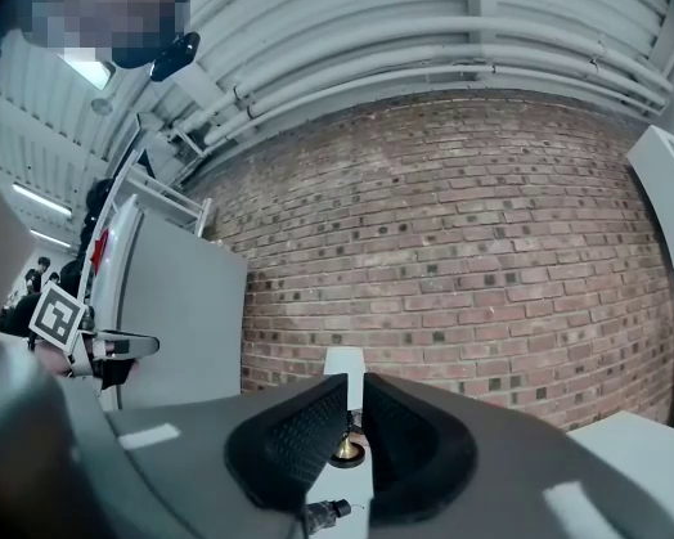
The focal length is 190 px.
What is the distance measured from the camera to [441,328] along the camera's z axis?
0.57m

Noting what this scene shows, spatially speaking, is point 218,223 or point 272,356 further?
point 218,223

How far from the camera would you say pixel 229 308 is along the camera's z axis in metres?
0.76

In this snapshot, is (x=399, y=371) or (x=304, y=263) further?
(x=304, y=263)

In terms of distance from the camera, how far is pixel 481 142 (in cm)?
67.1

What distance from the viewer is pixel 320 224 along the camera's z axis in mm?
862

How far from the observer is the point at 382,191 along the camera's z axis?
789 millimetres

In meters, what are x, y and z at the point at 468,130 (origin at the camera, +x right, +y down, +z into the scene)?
(0.618, -0.686, 0.711)

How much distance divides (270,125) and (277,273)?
1269mm

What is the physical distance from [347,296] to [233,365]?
1.839 ft

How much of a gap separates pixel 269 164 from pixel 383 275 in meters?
1.05

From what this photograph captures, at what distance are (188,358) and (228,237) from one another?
0.76 m

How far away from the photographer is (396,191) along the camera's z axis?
0.77 m

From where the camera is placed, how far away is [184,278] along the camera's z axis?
58.3 centimetres

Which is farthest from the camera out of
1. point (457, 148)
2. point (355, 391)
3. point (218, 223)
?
point (218, 223)

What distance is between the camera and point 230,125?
1108 mm

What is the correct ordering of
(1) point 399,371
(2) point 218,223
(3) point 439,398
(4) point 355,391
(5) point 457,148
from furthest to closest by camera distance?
(2) point 218,223
(5) point 457,148
(1) point 399,371
(4) point 355,391
(3) point 439,398

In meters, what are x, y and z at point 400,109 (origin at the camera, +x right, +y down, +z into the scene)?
(0.339, -0.910, 0.899)

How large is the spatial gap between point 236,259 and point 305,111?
118.6 cm

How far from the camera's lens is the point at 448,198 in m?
0.67

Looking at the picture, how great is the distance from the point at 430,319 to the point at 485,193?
1.780 ft

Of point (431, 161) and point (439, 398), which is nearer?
point (439, 398)

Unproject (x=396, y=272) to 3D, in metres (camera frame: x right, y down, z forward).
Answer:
(0.213, 0.008, 0.676)
